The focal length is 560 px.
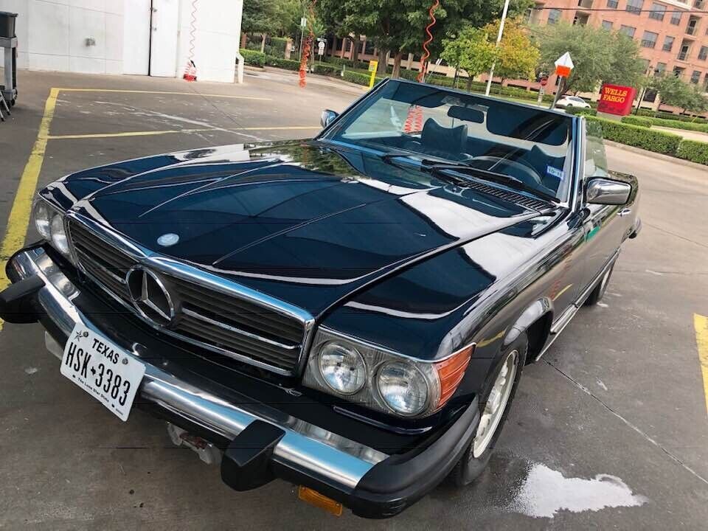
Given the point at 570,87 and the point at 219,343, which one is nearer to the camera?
the point at 219,343

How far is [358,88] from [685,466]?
2935cm

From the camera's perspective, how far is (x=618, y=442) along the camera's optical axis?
293cm

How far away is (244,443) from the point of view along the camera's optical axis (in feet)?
5.21

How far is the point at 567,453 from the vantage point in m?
2.75

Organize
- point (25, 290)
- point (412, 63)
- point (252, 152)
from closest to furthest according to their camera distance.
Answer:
point (25, 290), point (252, 152), point (412, 63)

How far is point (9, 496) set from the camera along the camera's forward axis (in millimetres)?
1971

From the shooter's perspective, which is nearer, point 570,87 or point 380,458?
point 380,458

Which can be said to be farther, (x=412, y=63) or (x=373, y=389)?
(x=412, y=63)

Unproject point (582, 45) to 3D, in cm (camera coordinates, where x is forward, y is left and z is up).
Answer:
(4453, -1819, 1754)

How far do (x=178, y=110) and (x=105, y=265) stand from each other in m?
10.1

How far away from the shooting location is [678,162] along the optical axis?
20.1 meters

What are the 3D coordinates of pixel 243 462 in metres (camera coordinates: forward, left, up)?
(1.55, 0.31, -0.55)

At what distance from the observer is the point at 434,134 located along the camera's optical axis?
340 cm

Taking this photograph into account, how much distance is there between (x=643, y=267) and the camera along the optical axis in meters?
6.29

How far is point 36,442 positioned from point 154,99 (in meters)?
11.5

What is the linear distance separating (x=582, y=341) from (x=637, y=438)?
118 cm

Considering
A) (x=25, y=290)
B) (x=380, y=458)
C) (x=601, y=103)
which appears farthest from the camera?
(x=601, y=103)

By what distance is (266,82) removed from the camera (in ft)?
76.6

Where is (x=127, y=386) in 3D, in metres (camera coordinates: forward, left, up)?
(1.83, 0.74, -0.40)

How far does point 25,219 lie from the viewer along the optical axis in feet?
14.5

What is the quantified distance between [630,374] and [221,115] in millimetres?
9906

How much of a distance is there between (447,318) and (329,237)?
572mm
